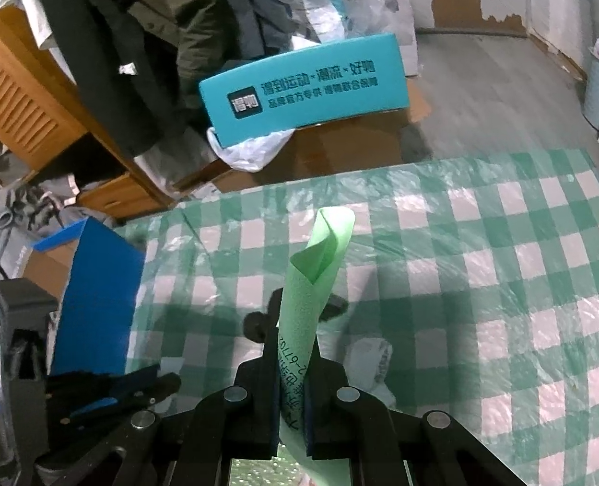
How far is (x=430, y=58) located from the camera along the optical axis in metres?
1.01

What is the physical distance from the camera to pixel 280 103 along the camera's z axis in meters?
0.46

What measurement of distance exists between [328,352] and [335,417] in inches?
7.85

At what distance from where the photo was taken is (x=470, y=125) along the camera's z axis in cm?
78.3

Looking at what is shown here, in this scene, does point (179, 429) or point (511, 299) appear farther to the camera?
point (511, 299)

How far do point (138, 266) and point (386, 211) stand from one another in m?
0.33

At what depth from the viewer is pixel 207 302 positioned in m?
0.31

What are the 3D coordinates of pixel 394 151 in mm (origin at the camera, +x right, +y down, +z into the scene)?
(201, -196, 585)

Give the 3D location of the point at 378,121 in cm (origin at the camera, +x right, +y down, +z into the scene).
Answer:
(14.7, -22.5, 50.4)

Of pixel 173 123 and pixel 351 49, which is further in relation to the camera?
pixel 173 123

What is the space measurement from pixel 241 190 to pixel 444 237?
239mm

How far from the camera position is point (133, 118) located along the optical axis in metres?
0.53

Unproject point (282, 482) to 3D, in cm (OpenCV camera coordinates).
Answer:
(-1.2, 20.2, 19.0)

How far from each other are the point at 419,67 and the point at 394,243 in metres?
1.10

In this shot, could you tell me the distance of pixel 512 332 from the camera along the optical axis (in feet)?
0.69

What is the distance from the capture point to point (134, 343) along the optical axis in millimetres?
315

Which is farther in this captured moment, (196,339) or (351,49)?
(351,49)

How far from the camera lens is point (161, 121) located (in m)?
0.56

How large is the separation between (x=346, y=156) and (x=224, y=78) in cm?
28.1

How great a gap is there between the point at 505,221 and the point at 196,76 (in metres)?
0.49

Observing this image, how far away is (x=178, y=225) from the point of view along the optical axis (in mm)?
358

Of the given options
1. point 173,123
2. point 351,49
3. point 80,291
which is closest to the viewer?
point 80,291

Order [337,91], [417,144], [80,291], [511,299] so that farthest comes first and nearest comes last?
[417,144], [337,91], [80,291], [511,299]
